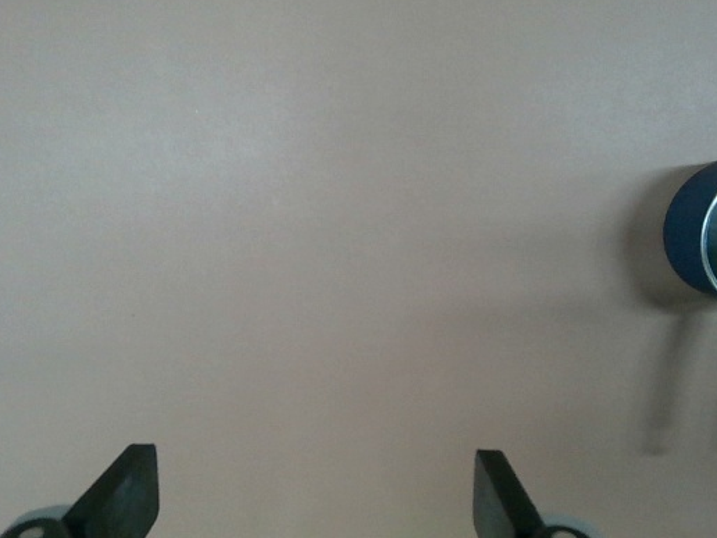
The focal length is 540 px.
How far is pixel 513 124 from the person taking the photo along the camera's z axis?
61.3 cm

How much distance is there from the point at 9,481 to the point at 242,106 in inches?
22.82

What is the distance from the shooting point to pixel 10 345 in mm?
668

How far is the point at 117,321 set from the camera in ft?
2.17

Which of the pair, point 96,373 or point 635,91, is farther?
point 96,373

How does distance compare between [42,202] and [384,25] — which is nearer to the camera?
[384,25]

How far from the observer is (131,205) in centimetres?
63.7

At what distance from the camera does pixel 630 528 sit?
0.69 m

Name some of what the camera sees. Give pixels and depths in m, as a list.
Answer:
- pot [692, 235]: 0.560 m

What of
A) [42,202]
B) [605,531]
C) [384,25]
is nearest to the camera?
[384,25]

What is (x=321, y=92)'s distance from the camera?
61.1cm

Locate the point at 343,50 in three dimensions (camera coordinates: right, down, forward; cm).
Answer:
(-1.7, -24.4, 60.4)

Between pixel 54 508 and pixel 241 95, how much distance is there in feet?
1.87

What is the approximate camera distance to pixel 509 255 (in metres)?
0.64

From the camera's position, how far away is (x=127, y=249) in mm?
645

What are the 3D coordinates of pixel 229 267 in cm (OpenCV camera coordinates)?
(-15.5, -0.1, 64.6)

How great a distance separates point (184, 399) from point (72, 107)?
1.228 feet

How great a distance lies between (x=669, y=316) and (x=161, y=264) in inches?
24.11
